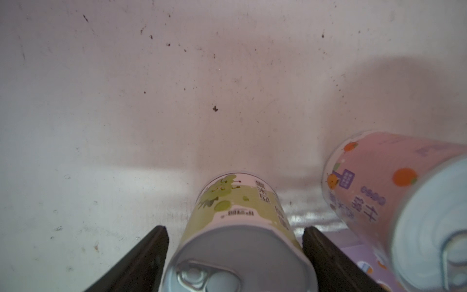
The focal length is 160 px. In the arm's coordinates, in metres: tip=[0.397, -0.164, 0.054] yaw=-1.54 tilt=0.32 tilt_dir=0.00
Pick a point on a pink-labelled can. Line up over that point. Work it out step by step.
Pink-labelled can: at (394, 184)
Going straight down, the gripper lands at: (234, 200)
Offset right in the image ≈ 0.076 m
Offset up in the image ≈ 0.035 m
Image right, in the arm's axes = (cos(yaw), sin(yaw)) = (cos(-1.54), sin(-1.54)) = (0.031, -1.000)
Image up, in the arm's axes = (-sin(yaw), cos(yaw)) = (1.000, 0.031)
Move = offset right · image right + offset up · image up = 0.076 · (0.031, -1.000) + 0.035 · (1.000, 0.031) = (0.037, -0.075) m
Goal = tip + move = (0.397, -0.164) + (0.037, -0.075) = (0.434, -0.239) m
Length of the move = √(0.037² + (-0.075)²) = 0.084 m
Lined up to begin with (within 0.02 m)? 0.084 ≥ 0.02, so no
